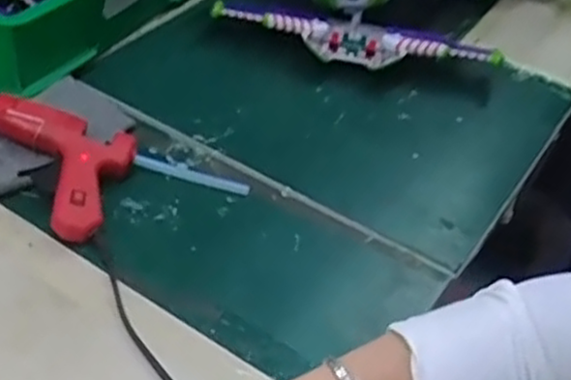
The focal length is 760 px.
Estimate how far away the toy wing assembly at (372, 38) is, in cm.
76.3
